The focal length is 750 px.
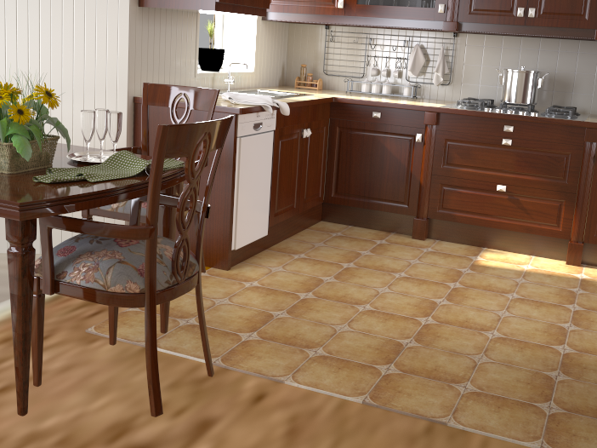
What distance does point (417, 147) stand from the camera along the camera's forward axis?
178 inches

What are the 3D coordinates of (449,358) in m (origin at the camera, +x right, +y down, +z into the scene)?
(0.58, 0.51, 2.89)

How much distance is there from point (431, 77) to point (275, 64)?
1.08m

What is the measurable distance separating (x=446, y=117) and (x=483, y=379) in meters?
2.07

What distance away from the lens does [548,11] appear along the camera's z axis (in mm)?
4180

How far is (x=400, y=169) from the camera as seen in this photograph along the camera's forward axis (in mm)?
4591

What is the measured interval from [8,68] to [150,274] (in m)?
2.21

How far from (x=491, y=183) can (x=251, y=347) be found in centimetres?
213

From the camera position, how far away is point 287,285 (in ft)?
11.8

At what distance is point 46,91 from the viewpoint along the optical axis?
2.04m

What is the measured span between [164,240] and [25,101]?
1.86ft

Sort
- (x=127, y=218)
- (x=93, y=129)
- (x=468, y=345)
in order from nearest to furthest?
(x=93, y=129) < (x=127, y=218) < (x=468, y=345)

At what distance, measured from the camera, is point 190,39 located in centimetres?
417

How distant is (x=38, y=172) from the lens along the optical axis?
2.02m

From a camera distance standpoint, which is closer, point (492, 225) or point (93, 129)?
point (93, 129)

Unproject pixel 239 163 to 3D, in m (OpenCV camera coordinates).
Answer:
(-0.29, -0.29, 3.67)

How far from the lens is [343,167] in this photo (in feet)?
15.6

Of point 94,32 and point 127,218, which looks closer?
point 127,218

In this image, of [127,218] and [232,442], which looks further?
[127,218]

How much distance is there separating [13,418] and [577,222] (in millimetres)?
3151

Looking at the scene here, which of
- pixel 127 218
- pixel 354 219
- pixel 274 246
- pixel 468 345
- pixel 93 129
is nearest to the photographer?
pixel 93 129

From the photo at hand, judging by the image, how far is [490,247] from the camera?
4487mm

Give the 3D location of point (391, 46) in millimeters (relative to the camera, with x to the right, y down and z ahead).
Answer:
(632, -1204, 5047)
